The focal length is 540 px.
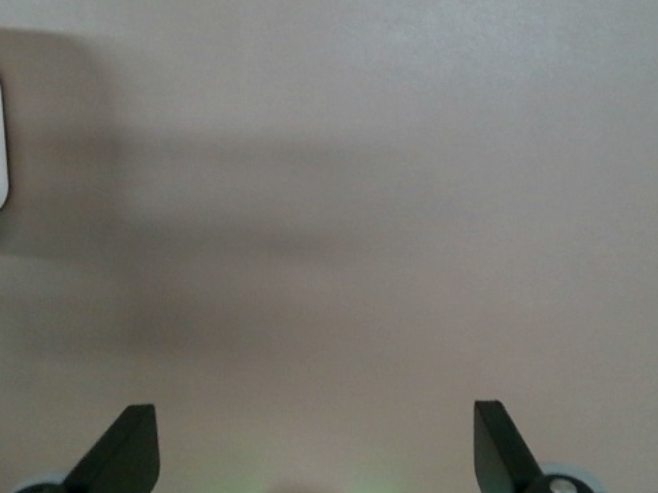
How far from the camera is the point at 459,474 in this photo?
2.316 feet

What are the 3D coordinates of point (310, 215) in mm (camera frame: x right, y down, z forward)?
(-20, -36, 616)

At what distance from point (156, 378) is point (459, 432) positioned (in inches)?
15.36

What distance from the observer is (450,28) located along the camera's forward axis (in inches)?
21.25

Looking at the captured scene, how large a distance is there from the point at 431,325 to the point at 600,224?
8.78 inches

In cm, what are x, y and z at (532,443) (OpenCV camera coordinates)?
(25.8, 24.9, 68.3)

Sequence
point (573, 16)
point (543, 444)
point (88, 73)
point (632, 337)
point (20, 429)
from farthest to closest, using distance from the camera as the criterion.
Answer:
point (20, 429)
point (543, 444)
point (632, 337)
point (88, 73)
point (573, 16)

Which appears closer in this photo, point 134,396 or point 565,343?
point 565,343

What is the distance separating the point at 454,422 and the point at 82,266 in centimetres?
49.6

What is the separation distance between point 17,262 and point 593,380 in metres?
0.715

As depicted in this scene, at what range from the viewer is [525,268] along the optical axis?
612 millimetres

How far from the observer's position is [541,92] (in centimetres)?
55.0

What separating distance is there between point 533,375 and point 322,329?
264mm

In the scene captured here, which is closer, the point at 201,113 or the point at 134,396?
the point at 201,113

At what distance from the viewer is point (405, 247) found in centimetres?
61.8

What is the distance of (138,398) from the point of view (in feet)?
2.340

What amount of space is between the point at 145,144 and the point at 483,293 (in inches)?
16.66

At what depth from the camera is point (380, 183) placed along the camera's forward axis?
1.960 feet

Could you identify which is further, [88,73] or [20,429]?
[20,429]

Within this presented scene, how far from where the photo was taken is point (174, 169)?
24.18 inches

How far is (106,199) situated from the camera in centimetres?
63.3

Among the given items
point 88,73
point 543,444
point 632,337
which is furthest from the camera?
point 543,444

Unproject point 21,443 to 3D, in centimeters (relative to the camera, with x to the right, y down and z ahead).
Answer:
(-41.1, 26.3, 75.0)
